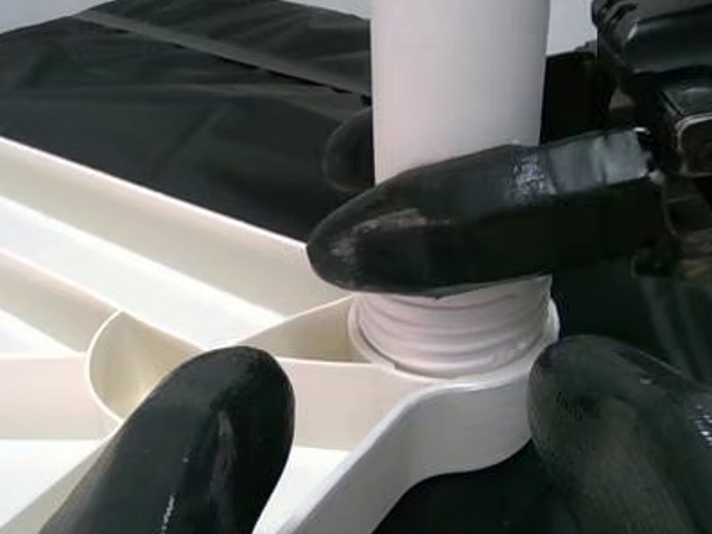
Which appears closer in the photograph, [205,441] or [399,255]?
[205,441]

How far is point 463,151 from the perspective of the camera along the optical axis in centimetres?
15.4

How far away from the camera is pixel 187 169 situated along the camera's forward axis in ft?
1.105

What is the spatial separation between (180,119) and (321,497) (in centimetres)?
28.0

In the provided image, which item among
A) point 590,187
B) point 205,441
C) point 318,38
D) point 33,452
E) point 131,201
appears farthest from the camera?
point 318,38

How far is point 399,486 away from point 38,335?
133 millimetres

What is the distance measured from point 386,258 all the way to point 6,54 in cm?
45.4

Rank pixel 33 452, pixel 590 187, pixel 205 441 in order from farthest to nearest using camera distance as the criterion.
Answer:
pixel 33 452 > pixel 590 187 > pixel 205 441

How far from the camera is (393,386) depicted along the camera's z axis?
180 millimetres

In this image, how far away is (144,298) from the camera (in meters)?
0.240

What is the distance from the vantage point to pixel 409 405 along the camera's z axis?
0.169m

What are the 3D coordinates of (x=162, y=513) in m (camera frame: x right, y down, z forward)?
(-0.016, 0.021, 0.062)

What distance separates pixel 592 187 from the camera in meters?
0.140

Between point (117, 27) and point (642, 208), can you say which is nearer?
point (642, 208)

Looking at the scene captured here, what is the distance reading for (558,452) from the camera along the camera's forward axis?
9.3 cm

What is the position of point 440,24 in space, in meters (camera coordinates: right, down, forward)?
(0.016, -0.046, 0.145)

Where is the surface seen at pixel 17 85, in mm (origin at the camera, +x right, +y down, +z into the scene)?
(-204, -110, 454)

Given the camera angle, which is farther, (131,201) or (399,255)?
(131,201)

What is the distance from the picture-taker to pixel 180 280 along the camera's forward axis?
0.250 metres

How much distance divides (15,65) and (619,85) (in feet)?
1.454

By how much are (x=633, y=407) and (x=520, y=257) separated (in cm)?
7.3

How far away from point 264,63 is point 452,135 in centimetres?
32.9

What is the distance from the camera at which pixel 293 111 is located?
38.8 centimetres
